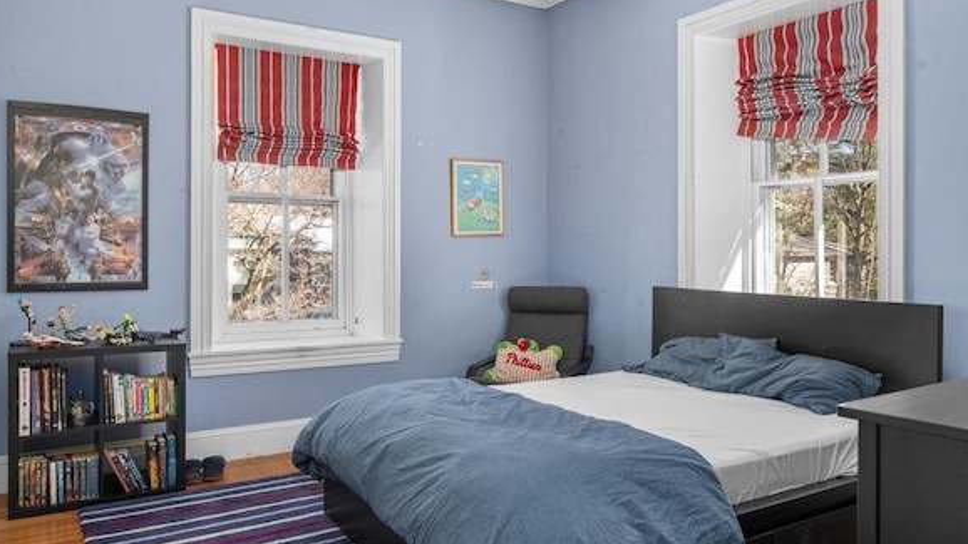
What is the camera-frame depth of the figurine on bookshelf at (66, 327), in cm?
356.2
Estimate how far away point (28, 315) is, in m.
3.436
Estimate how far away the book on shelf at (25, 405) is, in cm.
325.4
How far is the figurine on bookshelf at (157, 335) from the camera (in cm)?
368.8
